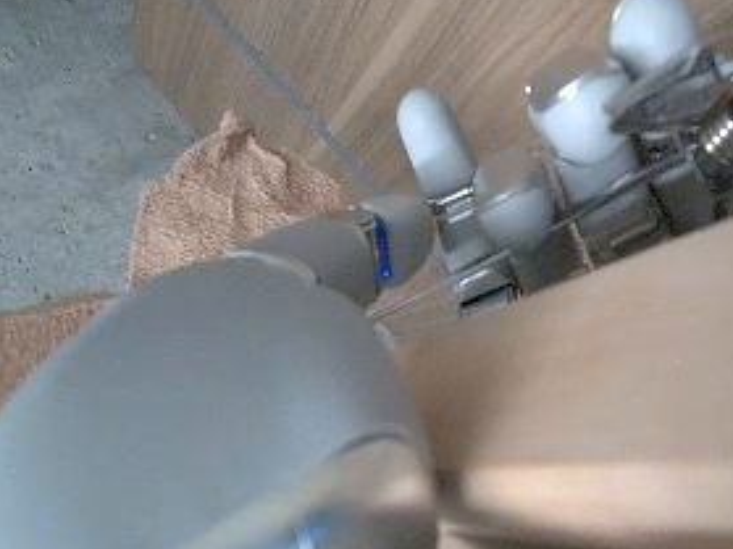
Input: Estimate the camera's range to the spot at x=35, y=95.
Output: 0.739 m.
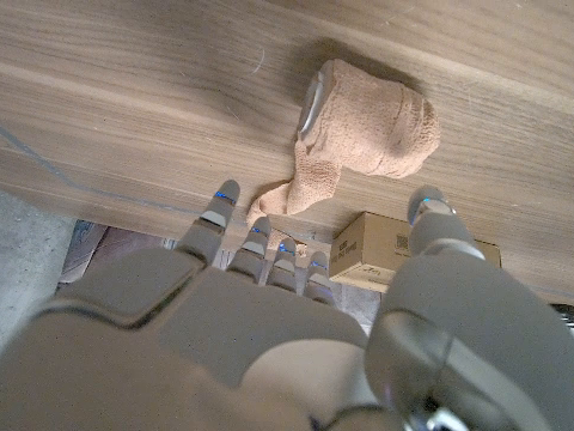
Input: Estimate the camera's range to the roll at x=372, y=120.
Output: 0.149 m.
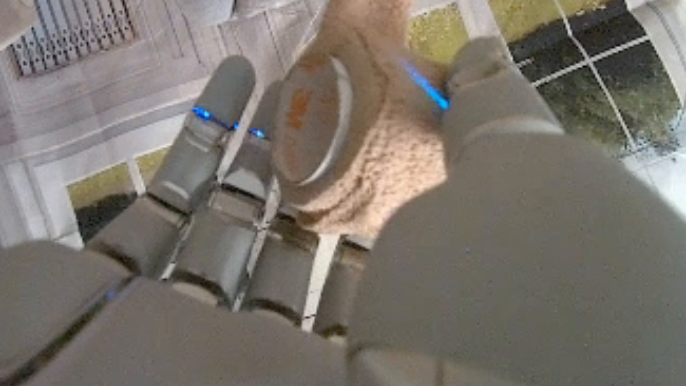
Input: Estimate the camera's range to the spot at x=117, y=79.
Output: 0.523 m.
